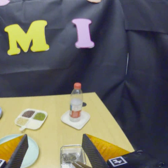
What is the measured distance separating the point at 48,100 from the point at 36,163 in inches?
20.06

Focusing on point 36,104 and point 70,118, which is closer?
point 70,118

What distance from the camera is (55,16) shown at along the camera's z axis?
0.699 metres

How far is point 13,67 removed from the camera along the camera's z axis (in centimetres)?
71.6

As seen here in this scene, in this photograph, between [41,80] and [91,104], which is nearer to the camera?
[91,104]

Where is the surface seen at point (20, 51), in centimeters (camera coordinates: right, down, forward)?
(-47.4, -30.2, 70.0)

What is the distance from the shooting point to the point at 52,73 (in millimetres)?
842

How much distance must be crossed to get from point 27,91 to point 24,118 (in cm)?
38.9

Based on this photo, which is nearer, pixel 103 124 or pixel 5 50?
pixel 103 124

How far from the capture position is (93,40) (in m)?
0.857

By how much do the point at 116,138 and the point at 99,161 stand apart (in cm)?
42.4

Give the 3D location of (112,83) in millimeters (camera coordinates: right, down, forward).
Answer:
(269, -11, 994)

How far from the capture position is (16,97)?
79.6 cm

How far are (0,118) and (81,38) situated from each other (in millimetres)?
899

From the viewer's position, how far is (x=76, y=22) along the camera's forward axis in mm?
761

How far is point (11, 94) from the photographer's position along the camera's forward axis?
2.542ft

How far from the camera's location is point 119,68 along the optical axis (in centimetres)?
95.0
